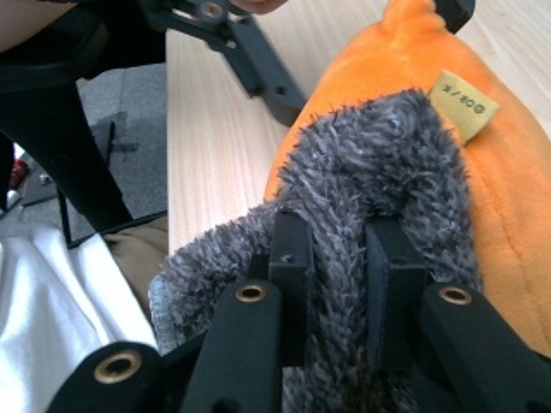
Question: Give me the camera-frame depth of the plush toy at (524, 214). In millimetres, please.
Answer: That's 96 millimeters.

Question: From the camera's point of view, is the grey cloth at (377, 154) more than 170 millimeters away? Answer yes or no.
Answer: no

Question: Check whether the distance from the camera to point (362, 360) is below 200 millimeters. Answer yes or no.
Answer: yes

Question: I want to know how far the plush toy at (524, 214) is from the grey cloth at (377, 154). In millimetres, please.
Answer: I get 47 millimeters.

